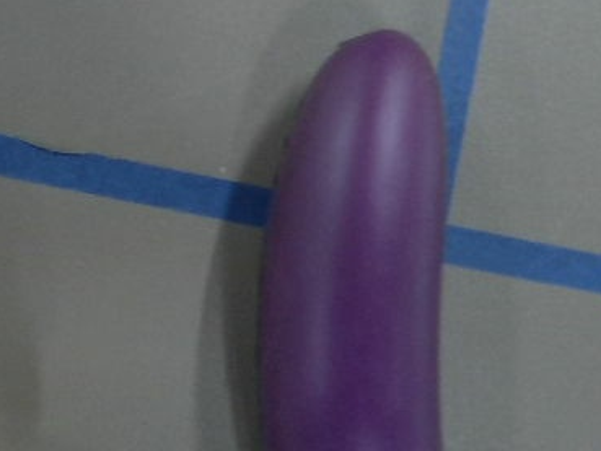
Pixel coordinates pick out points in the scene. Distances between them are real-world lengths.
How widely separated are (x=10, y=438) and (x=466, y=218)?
12.7 centimetres

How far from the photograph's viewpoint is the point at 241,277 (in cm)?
19.1

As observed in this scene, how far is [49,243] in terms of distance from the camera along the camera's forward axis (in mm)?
184

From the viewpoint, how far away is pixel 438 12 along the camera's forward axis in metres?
0.191

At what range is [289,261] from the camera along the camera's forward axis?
16.2 cm

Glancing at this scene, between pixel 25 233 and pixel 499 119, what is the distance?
0.122 meters

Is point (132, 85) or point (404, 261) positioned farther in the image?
point (132, 85)

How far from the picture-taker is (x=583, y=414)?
0.206m

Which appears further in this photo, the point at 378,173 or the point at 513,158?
the point at 513,158

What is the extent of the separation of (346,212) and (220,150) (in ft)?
0.144

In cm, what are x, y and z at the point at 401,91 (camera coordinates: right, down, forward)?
(2.2, -2.9, 16.2)

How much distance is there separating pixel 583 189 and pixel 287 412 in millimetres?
96

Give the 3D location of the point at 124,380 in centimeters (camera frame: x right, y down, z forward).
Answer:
(-4.4, 3.8, 18.9)

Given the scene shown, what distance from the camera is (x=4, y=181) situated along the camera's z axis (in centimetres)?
18.1

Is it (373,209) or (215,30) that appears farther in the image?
(215,30)

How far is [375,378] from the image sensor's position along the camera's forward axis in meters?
0.162

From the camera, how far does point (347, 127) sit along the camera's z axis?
0.523 feet

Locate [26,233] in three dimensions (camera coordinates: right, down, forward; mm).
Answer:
(-67, 2, 183)

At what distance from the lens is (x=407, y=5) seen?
190 mm

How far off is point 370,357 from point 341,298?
0.55 inches
